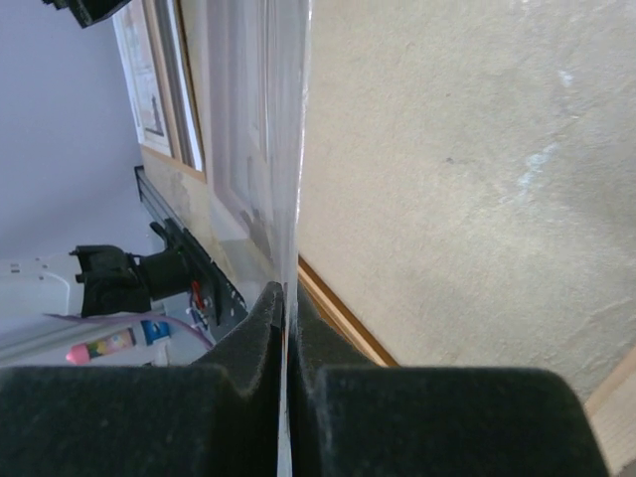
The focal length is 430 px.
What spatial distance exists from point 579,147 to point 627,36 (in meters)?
0.032

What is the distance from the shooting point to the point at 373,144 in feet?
0.718

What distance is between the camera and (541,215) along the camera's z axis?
6.13 inches

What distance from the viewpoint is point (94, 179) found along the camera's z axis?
0.739 m

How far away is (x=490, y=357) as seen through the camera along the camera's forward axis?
0.192 meters

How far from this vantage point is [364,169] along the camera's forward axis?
230 millimetres

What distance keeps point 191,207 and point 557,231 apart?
0.455 metres

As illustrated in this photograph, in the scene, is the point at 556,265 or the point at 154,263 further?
the point at 154,263

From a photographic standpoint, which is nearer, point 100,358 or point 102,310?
point 102,310

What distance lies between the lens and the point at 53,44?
61.4cm

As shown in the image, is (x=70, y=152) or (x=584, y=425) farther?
(x=70, y=152)

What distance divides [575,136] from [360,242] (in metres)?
0.130

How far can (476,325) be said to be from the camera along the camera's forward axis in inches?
7.62

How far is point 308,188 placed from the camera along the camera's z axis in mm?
283

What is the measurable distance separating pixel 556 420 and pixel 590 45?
134 millimetres

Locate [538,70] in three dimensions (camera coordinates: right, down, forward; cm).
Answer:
(7.0, -5.4, 14.4)

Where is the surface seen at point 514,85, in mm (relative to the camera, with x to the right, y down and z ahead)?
(66, -52, 151)
